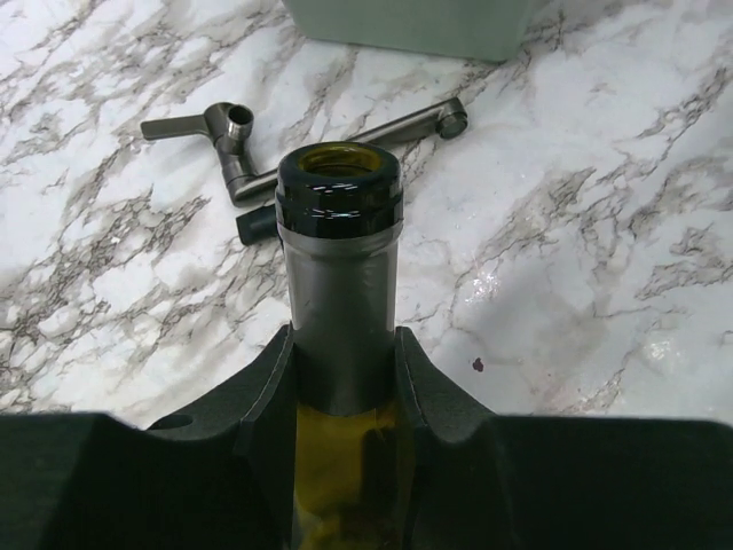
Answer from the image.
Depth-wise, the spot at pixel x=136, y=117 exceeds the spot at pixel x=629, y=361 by 10 cm.
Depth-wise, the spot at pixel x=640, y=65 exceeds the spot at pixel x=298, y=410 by 22 cm.
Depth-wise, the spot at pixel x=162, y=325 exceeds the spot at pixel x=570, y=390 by 6 cm.
